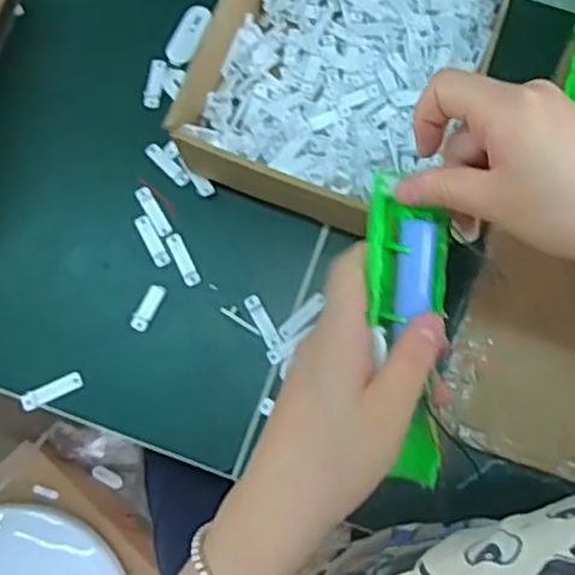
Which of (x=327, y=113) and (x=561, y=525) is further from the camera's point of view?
(x=327, y=113)

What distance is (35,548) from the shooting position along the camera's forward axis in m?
1.07

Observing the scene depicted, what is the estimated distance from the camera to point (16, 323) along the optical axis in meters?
0.49

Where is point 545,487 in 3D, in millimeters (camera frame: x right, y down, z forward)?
(161, 122, 455)

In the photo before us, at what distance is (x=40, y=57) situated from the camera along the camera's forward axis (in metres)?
0.52

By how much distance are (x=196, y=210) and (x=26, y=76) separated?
16.3 centimetres

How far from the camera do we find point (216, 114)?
18.84 inches

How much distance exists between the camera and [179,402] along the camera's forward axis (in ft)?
1.55

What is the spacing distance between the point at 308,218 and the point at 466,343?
0.14 metres

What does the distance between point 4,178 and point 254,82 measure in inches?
7.26

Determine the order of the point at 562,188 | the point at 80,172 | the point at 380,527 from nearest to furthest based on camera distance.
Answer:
the point at 562,188, the point at 380,527, the point at 80,172

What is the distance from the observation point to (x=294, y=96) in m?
0.50

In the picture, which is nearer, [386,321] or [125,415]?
[386,321]

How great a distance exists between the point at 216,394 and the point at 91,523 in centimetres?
73.9

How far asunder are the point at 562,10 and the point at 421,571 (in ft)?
1.37

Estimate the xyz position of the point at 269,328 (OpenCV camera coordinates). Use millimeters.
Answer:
(-11, 25, 480)

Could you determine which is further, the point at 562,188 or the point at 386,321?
the point at 386,321

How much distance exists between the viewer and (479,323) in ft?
1.55

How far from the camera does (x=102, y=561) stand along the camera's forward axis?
1096 mm

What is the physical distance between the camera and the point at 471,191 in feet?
1.06

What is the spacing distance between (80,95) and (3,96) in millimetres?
54

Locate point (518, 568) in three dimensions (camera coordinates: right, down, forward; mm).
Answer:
(93, 111, 298)

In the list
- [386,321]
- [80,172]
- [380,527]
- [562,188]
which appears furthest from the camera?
[80,172]
